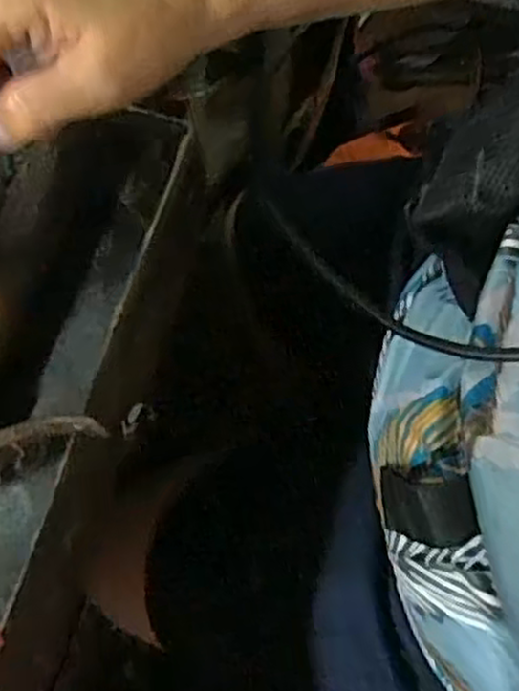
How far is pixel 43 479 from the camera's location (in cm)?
32.0

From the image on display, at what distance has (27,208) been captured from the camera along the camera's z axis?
1.061 feet

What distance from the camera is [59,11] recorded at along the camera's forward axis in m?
0.238

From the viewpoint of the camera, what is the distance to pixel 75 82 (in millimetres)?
246

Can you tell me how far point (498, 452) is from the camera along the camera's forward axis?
30.1 cm

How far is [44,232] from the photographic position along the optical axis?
32.4 cm
